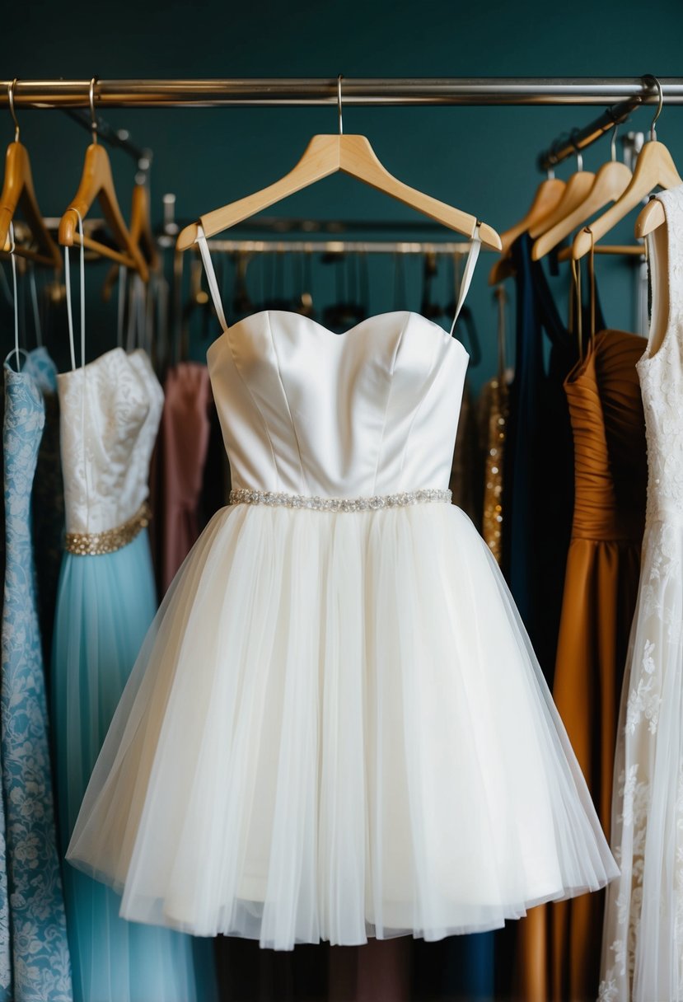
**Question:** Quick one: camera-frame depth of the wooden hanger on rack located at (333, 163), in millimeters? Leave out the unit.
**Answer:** 1655

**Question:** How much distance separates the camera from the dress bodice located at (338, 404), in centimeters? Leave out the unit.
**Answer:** 163.6

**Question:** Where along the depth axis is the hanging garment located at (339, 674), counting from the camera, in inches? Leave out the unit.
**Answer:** 60.0

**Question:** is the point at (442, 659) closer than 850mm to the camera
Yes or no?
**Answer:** No.

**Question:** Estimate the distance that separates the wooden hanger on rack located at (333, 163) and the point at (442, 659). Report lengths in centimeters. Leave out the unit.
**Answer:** 69.8

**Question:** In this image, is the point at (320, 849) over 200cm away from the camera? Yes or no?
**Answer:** No.

